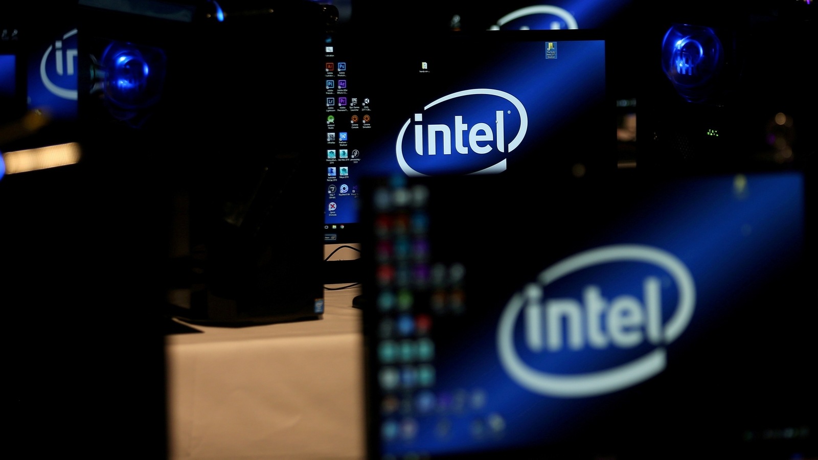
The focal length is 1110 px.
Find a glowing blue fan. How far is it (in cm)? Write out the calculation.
Position in the image: (692, 61)
Endpoints: (685, 24), (700, 101)
Apparent span = sqrt((700 - 685)**2 + (101 - 24)**2) = 78 px
True span ~ 13.8 cm
Distance = focal length * true span / apparent span = 1110 * 13.8 / 78 = 196.4 cm
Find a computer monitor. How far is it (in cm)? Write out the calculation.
Position in the image: (458, 113)
Endpoints: (318, 142), (608, 86)
Apparent span = sqrt((608 - 318)**2 + (142 - 86)**2) = 295 px
True span ~ 48.8 cm
Distance = focal length * true span / apparent span = 1110 * 48.8 / 295 = 183.6 cm
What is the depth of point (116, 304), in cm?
159.1
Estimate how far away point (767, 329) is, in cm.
126.3
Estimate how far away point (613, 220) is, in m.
1.231
